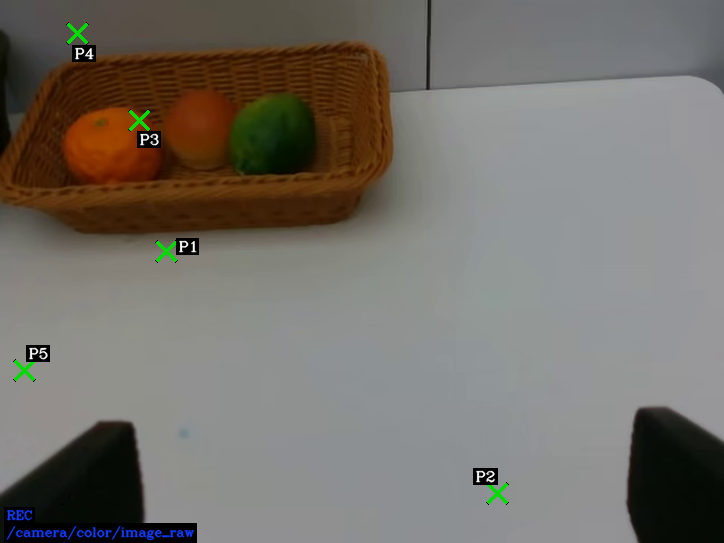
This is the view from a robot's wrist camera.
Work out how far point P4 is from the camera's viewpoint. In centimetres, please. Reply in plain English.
Point P4 sits about 62 cm away.
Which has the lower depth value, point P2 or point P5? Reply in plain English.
The closer one is point P2.
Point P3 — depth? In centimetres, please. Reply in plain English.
Roughly 56 cm.
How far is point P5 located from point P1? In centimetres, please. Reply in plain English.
My estimate is 13 cm.
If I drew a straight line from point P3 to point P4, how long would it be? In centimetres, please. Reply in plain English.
Somewhere around 13 cm.
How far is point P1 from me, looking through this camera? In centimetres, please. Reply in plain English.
54 cm from the camera.
